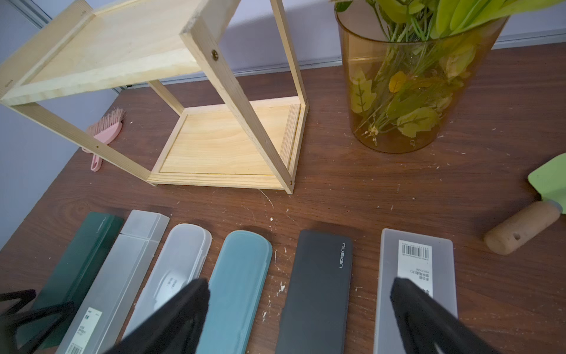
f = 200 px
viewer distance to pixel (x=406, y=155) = 11.8 inches
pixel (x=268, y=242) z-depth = 11.3 inches
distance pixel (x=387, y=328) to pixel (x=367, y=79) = 9.6 inches
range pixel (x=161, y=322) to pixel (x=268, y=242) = 9.0 inches
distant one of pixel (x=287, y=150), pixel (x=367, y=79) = Pixel (x=287, y=150)
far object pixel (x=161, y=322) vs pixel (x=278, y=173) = Pixel (x=278, y=173)
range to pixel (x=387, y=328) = 7.9 inches
